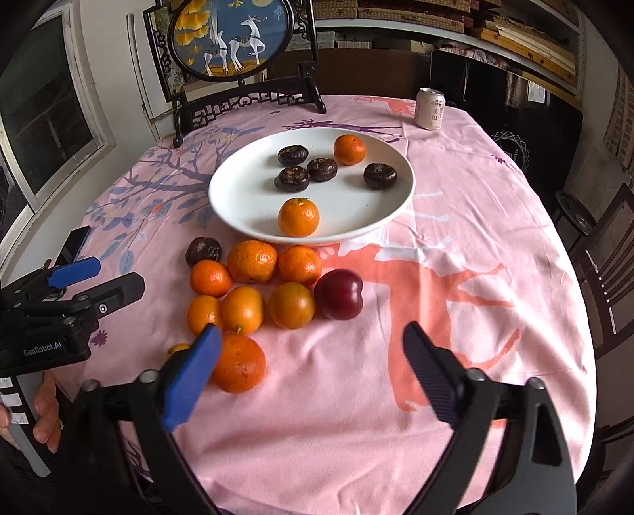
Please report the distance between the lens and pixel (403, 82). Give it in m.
0.889 m.
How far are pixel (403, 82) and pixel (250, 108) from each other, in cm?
79.9 cm.
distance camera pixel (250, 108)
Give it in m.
0.583 m.
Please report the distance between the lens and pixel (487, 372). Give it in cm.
14.5 cm.
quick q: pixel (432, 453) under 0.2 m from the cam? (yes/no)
Yes.
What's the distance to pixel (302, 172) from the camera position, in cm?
28.6 cm.
